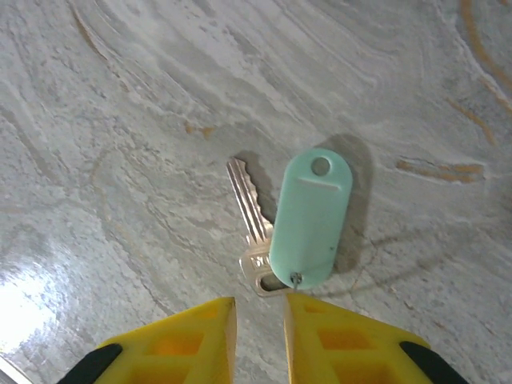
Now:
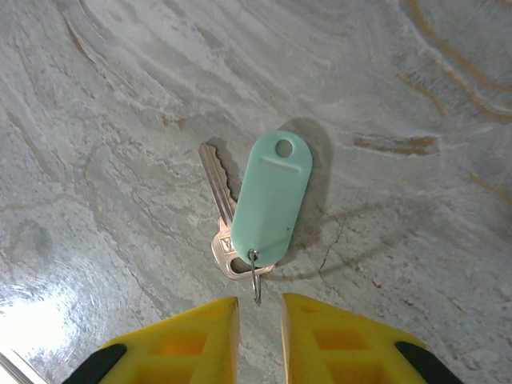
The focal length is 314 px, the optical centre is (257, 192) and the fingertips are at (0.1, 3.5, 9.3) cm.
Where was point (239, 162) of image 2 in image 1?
[271, 177]
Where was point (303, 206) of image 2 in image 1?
[342, 228]
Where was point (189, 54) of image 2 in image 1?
[218, 59]
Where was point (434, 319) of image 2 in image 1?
[464, 341]
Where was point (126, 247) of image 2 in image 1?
[138, 258]
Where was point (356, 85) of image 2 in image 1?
[403, 106]
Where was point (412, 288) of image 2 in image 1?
[444, 311]
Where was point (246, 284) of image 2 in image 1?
[272, 301]
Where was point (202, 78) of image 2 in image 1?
[233, 85]
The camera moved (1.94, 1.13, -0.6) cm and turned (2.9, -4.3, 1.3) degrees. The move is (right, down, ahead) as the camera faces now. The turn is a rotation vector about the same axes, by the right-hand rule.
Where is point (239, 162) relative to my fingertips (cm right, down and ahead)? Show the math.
Match in image 1: (271, 177)
Lens distortion: small
Without the rotation = (271, 177) rotated by (-2.9, 4.3, -1.3) degrees = (295, 192)
Disparity in x = 295 − 239 = 56 px
Pixels from centre = 295 − 257 = 38 px
Depth = (focal length × move right − pixels from centre × move ahead) / disparity = (314 × 1.94 − 38 × (-0.6)) / 56 = (609.16 − (-22.8)) / 56 = 631.96 / 56 = 11.3 cm
Right of the camera = (x − centre x) × depth / focal length = (239 − 257) × 11.3 / 314 = -0.6 cm
Down from the camera = (y − centre y) × depth / focal length = (162 − 192) × 11.3 / 314 = -1.1 cm
From the fingertips = (right, down, depth) − fingertips = (-0.6, -1.1, 11.3) − (0.1, 3.5, 9.3) = (-0.7, -4.6, 2.0) cm
Between the fingers? no
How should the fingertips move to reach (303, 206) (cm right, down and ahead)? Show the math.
Match in image 1: (342, 228)
Lens distortion: small
Without the rotation = (342, 228) rotated by (-2.9, 4.3, -1.3) degrees = (370, 243)
Disparity in x = 370 − 303 = 67 px
Pixels from centre = 370 − 257 = 113 px
Depth = (focal length × move right − pixels from centre × move ahead) / disparity = (314 × 1.94 − 113 × (-0.6)) / 67 = (609.16 − (-67.8)) / 67 = 676.96 / 67 = 10.1 cm
Right of the camera = (x − centre x) × depth / focal length = (303 − 257) × 10.1 / 314 = 1.5 cm
Down from the camera = (y − centre y) × depth / focal length = (206 − 192) × 10.1 / 314 = 0.5 cm
From the fingertips = (right, down, depth) − fingertips = (1.5, 0.5, 10.1) − (0.1, 3.5, 9.3) = (1.4, -3.0, 0.8) cm
Between the fingers? no
